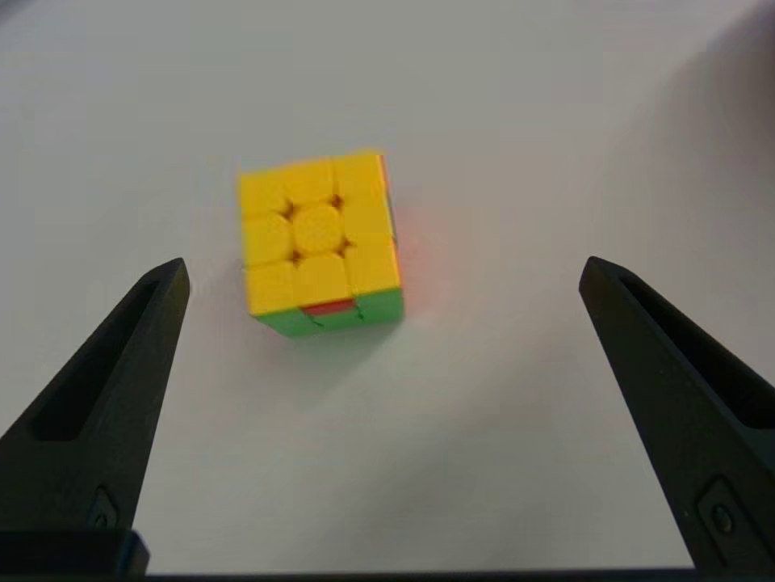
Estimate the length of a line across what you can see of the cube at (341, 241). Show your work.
Physical size: about 5.9 cm
Edge pixels: (243, 257), (395, 233)
Size in the image = sqrt((395 - 243)^2 + (257 - 233)^2) = 154 px
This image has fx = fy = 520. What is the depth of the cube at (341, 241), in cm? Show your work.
Distance from the camera = focal length * physical size / size in the image = 520 * 5.9 / 154 = 19.9 cm
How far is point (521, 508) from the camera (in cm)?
22.5
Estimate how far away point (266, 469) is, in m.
0.24
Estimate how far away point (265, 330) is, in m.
0.25
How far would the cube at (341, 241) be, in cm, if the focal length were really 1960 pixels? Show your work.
Distance from the camera = focal length * physical size / size in the image = 1960 * 5.9 / 154 = 75.1 cm
